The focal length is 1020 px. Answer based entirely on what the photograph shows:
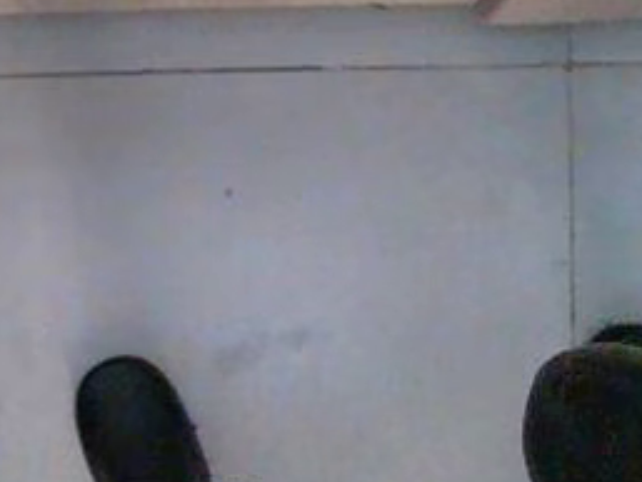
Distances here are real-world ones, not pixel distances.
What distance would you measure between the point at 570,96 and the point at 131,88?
11.06 inches

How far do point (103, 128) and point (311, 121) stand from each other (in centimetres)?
13.2

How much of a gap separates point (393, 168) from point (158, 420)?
0.219 metres

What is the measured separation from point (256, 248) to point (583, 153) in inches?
8.60

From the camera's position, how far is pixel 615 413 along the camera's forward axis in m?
0.094

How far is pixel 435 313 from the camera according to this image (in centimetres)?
67.3

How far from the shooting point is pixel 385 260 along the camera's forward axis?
66.8 cm

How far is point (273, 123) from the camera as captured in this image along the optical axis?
656 mm

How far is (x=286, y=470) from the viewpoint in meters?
0.656

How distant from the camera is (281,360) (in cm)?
65.6

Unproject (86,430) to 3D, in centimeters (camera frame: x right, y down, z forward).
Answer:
(-14.8, 12.0, 62.1)

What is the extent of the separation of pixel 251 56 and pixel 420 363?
8.85 inches

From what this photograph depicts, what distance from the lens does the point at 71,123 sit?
63.4 cm

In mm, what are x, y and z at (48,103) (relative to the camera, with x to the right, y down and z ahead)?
(-173, -88, 631)

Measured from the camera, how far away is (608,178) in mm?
693

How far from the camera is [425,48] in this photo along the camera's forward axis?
2.210 ft

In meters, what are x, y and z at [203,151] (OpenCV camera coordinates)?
(-0.076, -0.057, 0.649)

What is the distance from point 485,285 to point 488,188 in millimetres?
62
